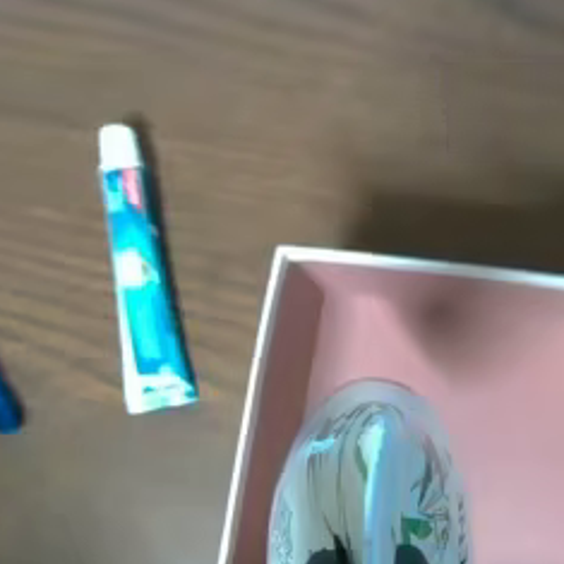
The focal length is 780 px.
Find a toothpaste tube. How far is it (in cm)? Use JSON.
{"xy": [157, 363], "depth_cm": 38.4}
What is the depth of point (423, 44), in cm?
40.1
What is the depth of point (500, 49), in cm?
39.5
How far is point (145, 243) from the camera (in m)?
0.39
